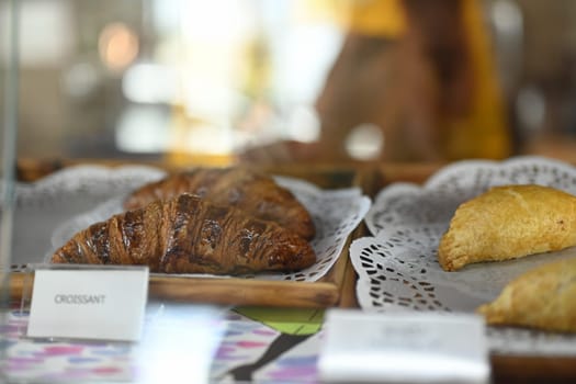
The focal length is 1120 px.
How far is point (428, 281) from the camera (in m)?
0.63
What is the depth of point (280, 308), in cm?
62.8
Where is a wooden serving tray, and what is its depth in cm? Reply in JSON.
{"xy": [253, 289], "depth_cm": 62.2}
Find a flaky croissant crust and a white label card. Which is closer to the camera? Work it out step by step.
Flaky croissant crust: pixel (190, 241), depth ≈ 65.9 cm
White label card: pixel (89, 304), depth ≈ 58.6 cm
Compare the depths: 58.6 < 65.9
Closer to the camera: white label card
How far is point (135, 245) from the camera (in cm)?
65.8
